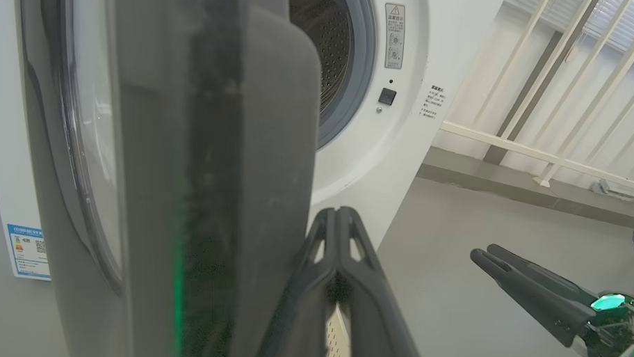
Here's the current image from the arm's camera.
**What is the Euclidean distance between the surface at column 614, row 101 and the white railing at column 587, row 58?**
30 centimetres.

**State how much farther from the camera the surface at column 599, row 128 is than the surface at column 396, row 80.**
109 centimetres.

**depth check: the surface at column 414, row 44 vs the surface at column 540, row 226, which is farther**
The surface at column 540, row 226.

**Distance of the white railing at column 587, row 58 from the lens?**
140 centimetres.

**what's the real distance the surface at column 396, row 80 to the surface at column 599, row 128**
169 centimetres.

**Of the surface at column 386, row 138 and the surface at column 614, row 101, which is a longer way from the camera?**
The surface at column 614, row 101.

